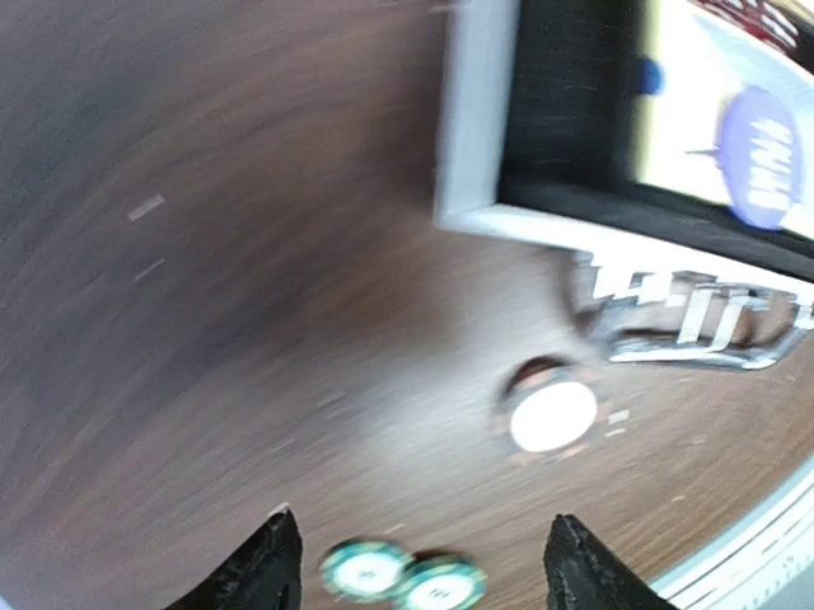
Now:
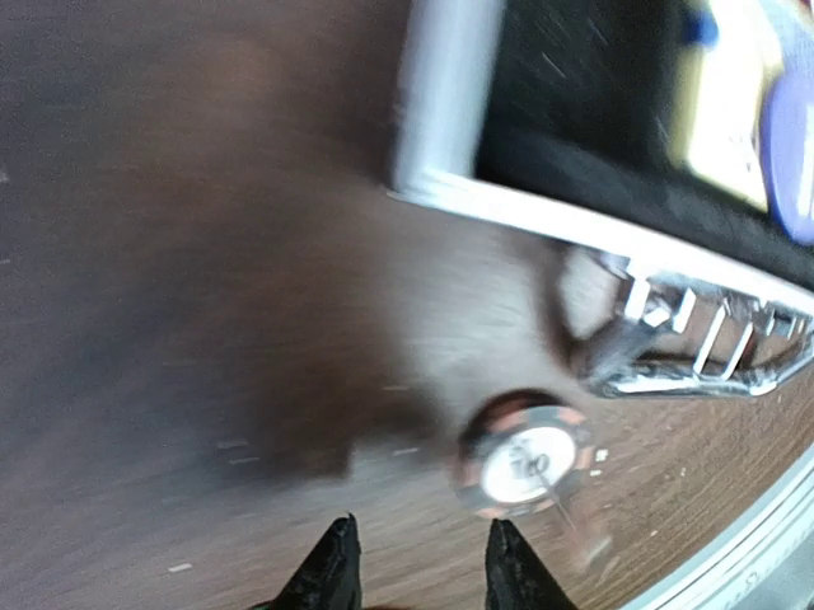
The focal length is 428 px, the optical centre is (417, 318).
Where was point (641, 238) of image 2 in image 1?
[605, 237]
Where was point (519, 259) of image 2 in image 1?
[536, 258]
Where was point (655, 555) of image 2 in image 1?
[683, 522]
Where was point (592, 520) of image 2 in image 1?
[617, 476]
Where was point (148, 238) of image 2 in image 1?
[267, 252]
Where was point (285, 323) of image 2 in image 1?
[368, 310]
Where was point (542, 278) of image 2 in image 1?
[555, 271]
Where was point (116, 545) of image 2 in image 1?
[223, 494]
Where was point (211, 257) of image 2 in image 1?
[314, 264]
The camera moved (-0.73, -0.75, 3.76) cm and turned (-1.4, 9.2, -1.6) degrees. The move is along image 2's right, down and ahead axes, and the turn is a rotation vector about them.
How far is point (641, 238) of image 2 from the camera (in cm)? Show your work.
Match in image 1: (605, 237)
Lens distortion: too large to triangulate
Depth ≈ 6.4 cm
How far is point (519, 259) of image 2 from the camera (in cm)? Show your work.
Match in image 1: (536, 258)
Lens distortion: small
Corrected for the turn = (536, 258) rotated by (1.4, -9.2, 1.6) degrees = (467, 252)
Shift in x = 467 - 519 = -52 px
Pixels from centre = 467 - 417 = 50 px
Depth = (focal length × move right - pixels from centre × move ahead) / shift = (428 × (-0.73) - 50 × 3.76) / (-52) = (-312.44 - 188) / (-52) = -500.44 / (-52) = 9.6 cm
